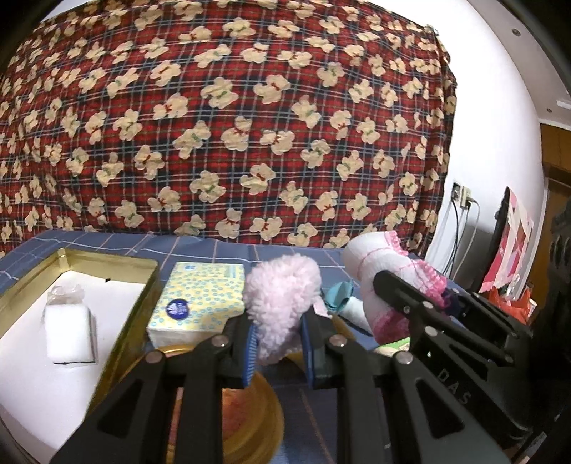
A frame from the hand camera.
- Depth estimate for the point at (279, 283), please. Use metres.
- About 0.097 metres
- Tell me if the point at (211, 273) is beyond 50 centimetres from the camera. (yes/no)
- No
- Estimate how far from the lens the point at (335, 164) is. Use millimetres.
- About 497 millimetres
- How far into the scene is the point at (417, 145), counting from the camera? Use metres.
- About 0.522 metres
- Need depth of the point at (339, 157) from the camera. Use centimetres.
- About 49.3 centimetres
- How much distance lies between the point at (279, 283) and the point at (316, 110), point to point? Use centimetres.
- About 46.8 centimetres
